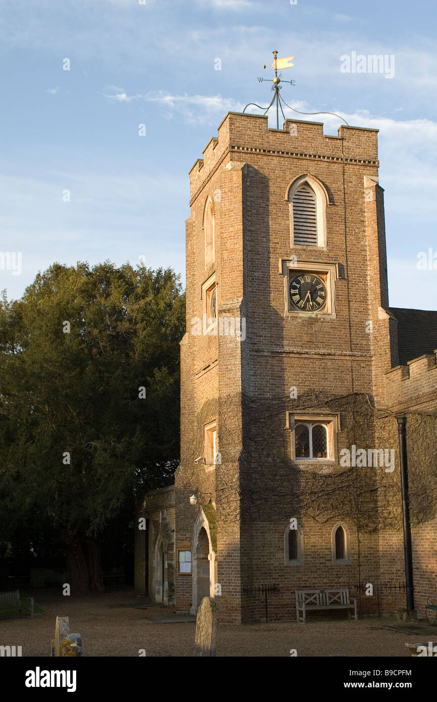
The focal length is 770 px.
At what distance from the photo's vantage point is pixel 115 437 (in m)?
28.4

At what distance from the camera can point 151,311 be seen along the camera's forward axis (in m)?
34.9

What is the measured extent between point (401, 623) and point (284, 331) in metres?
7.94

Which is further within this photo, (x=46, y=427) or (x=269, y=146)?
(x=46, y=427)

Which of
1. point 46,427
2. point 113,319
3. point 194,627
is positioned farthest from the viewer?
point 113,319

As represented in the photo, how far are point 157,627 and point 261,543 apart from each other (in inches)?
129

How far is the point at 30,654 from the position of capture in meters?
13.5

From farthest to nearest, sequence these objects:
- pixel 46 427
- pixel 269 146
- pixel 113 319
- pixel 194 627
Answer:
pixel 113 319, pixel 46 427, pixel 269 146, pixel 194 627

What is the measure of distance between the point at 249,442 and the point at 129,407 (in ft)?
36.2

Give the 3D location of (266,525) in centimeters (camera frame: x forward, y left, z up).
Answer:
(1978, -124, -449)

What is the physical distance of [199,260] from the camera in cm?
2422

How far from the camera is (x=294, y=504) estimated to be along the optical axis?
20078 millimetres

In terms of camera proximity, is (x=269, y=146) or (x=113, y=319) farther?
(x=113, y=319)

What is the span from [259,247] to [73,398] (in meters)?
9.98

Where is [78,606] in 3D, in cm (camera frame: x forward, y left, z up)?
(2458, 445, -815)

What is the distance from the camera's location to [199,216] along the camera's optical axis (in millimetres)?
24562

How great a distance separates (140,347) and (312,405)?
1343 centimetres

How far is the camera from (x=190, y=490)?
890 inches

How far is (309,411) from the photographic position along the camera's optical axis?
20672 mm

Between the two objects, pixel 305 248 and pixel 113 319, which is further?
pixel 113 319

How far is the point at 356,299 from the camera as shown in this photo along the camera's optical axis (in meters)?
21.9

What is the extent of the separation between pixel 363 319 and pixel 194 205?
276 inches

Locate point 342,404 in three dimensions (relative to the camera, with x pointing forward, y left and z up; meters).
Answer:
(20.97, -3.38, -1.46)
